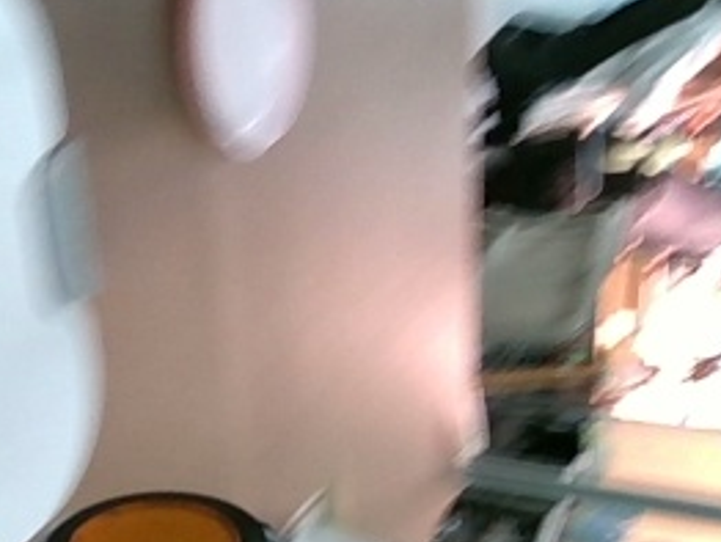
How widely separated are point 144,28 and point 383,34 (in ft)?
1.661

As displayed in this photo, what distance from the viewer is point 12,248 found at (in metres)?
0.414

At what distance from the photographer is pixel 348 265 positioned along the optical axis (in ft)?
3.876

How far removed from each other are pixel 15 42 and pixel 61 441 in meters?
0.167

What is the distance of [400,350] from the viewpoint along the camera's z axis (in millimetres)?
1378

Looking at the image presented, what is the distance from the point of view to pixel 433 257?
58.10 inches

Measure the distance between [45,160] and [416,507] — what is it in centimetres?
116.0

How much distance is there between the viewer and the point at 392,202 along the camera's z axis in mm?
1307

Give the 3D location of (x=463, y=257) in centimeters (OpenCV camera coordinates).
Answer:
(14.9, -1.7, 163.1)

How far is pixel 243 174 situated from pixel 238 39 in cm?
11.2

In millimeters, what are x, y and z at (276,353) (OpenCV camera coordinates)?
(-81, 79, 1013)

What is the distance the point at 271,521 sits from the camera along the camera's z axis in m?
1.034

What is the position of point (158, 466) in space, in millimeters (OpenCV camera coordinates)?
(-159, 154, 819)

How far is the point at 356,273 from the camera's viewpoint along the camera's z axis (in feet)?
3.947

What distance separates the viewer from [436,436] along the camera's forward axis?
1569mm

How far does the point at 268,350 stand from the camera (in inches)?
39.33
